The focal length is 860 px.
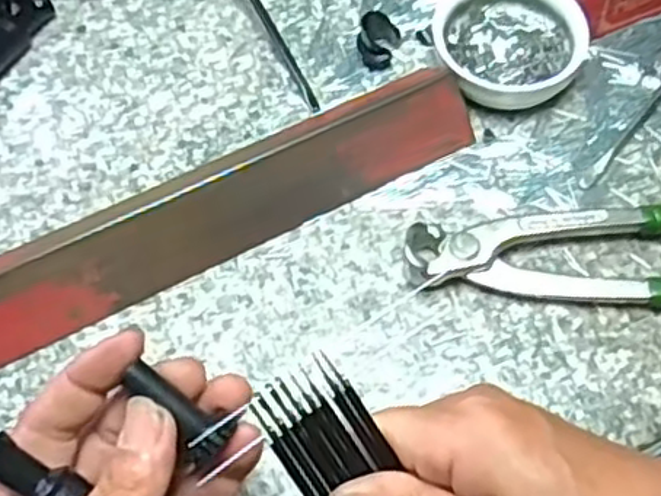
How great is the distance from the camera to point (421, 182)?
39.5cm

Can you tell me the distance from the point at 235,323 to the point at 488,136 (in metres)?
0.148

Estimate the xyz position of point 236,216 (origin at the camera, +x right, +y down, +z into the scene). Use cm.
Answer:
(-4.0, -1.4, 38.0)

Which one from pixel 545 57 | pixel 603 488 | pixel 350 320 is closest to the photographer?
pixel 603 488

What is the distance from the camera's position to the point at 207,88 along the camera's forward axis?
0.429 metres

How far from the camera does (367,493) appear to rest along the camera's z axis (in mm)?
271

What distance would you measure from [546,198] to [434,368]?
9.8 cm

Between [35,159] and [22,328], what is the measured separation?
9.0 cm

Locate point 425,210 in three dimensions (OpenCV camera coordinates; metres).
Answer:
(0.043, -0.017, 0.386)

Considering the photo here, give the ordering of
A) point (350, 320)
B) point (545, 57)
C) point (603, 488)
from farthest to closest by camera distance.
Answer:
point (545, 57) > point (350, 320) > point (603, 488)

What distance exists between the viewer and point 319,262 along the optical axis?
0.379 metres

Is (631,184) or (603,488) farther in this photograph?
(631,184)

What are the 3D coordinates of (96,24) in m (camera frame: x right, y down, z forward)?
(-0.120, -0.116, 0.453)

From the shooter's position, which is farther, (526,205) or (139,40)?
(139,40)

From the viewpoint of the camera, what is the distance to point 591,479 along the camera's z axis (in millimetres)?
254

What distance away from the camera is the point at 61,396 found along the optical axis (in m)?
0.279

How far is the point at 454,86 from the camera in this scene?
0.395 m

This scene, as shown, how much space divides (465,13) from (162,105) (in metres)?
0.157

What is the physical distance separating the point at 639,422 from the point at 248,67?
0.813 feet

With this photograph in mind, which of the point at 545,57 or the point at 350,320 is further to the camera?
the point at 545,57

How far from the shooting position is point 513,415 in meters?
0.268

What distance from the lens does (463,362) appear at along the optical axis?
0.353 metres

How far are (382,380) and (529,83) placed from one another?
0.158 meters
